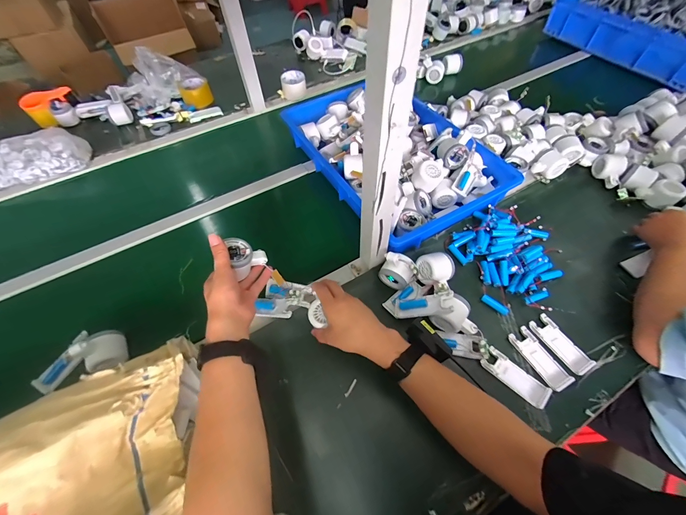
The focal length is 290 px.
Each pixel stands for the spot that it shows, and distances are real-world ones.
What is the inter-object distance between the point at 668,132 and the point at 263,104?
1124 millimetres

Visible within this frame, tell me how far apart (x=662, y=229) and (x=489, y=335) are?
0.40 metres

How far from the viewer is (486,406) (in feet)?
1.23

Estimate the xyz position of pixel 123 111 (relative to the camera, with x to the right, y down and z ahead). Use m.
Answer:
(-0.724, -0.481, 0.959)

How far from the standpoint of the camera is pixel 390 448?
606 mm

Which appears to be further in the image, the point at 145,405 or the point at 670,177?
the point at 670,177

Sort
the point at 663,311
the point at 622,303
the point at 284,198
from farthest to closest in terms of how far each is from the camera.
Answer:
the point at 284,198
the point at 622,303
the point at 663,311

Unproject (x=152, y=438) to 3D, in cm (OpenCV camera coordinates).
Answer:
(-24.9, 23.7, 38.1)

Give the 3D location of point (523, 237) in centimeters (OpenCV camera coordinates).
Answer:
(38.8, -4.3, 62.5)

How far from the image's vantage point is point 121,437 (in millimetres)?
368

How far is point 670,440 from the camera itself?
57.8 cm

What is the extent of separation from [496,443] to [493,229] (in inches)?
16.22

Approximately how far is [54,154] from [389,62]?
3.248 feet

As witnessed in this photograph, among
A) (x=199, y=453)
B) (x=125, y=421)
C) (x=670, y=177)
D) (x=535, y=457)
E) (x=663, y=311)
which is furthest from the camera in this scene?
(x=670, y=177)

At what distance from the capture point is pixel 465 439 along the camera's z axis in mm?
377

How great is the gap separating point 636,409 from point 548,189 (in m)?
0.52

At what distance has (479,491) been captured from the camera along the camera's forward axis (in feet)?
1.36

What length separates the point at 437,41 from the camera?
1275mm

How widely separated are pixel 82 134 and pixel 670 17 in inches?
82.66

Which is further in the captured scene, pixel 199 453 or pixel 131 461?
pixel 131 461

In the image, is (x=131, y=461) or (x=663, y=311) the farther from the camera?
(x=663, y=311)

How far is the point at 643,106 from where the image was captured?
80.5 cm

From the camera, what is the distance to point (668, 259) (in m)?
0.55
